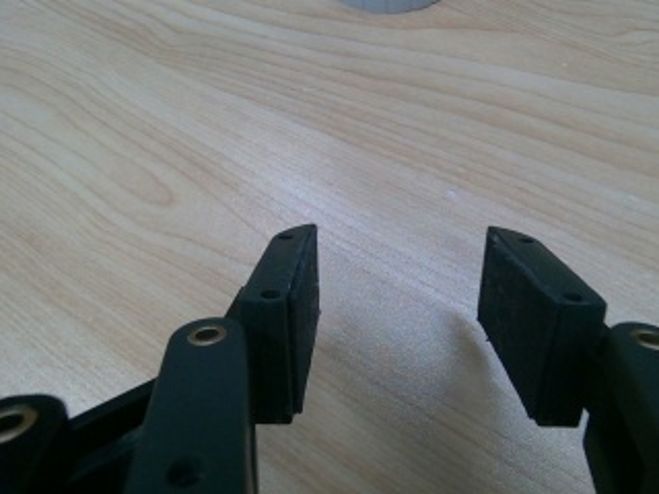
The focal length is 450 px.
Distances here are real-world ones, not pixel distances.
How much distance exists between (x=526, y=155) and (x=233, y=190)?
9.4 centimetres

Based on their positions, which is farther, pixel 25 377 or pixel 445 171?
pixel 445 171

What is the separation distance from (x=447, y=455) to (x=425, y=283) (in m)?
0.043

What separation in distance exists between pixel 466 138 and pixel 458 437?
0.306 ft

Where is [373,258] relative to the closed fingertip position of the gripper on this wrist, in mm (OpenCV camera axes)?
(-5, -3, 15)

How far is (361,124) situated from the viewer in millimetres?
153

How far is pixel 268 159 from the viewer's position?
0.148m

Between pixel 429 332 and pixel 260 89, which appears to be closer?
pixel 429 332

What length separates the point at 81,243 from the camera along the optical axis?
0.451 ft

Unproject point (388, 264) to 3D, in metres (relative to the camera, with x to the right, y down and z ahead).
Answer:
(0.017, 0.005, 0.125)

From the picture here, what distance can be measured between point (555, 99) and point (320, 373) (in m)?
0.124

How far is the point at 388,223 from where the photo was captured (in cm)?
13.2

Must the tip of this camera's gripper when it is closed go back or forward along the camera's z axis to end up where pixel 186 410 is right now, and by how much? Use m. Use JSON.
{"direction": "back", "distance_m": 0.056}

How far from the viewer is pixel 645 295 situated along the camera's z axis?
0.113 meters

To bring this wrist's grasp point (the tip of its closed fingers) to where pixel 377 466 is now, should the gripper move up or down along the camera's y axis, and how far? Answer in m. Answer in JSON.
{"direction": "down", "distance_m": 0.043}

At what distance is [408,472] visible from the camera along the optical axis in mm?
98

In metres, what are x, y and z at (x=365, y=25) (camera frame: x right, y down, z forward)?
(0.015, -0.090, 0.181)

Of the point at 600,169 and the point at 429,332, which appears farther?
the point at 600,169

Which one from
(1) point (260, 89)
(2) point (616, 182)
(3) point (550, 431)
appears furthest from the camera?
(1) point (260, 89)

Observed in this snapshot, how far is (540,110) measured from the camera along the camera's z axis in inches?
5.91

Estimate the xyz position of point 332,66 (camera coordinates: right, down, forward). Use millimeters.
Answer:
(2, -68, 170)

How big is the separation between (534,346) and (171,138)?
0.133 meters

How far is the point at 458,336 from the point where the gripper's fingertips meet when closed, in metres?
0.023

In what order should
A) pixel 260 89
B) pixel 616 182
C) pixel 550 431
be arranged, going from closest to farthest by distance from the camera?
pixel 550 431 → pixel 616 182 → pixel 260 89

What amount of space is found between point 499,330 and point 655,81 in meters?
0.133

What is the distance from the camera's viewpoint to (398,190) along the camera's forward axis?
0.138 meters

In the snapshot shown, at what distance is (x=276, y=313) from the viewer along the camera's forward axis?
71 millimetres
